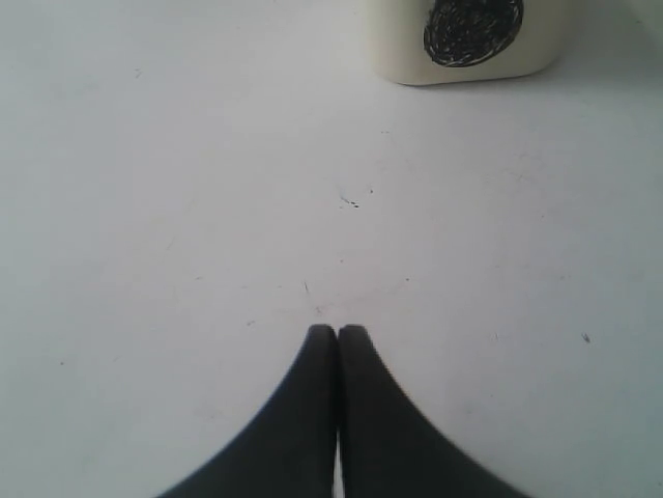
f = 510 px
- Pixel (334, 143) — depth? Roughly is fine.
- 0.37 m.
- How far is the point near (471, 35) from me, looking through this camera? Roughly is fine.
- 0.37 m.
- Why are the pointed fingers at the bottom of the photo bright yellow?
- The fingers are not yellow; they are dark grey.
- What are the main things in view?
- White surface, cream object, gripper fingers
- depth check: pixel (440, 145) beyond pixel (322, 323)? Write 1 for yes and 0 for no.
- 1
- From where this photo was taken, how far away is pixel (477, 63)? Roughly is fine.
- 0.39 m.
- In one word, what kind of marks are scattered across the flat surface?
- Scuffs
